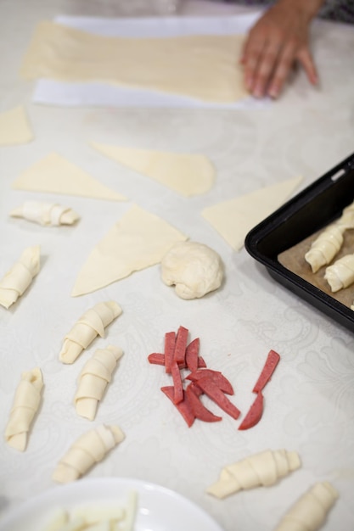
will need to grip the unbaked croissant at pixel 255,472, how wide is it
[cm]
I'd put it at 3.0cm.

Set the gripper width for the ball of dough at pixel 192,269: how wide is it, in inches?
2.8in

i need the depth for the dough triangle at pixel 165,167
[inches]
Maybe 42.7in.

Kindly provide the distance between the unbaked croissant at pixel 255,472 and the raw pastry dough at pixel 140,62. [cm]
approx 69.0cm

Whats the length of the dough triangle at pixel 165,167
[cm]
Estimated 16.6cm.

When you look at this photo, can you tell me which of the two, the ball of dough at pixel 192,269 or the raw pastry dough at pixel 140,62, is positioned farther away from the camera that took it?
Farther: the raw pastry dough

